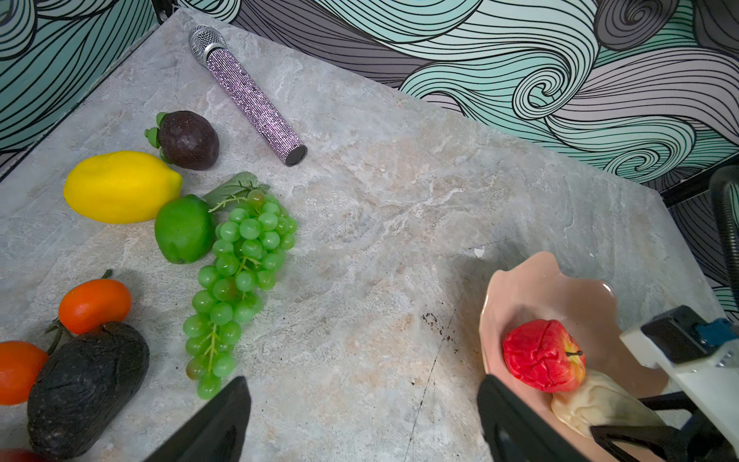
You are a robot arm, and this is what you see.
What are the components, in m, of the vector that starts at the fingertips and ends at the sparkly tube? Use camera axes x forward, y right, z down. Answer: (0.259, -0.172, -0.248)
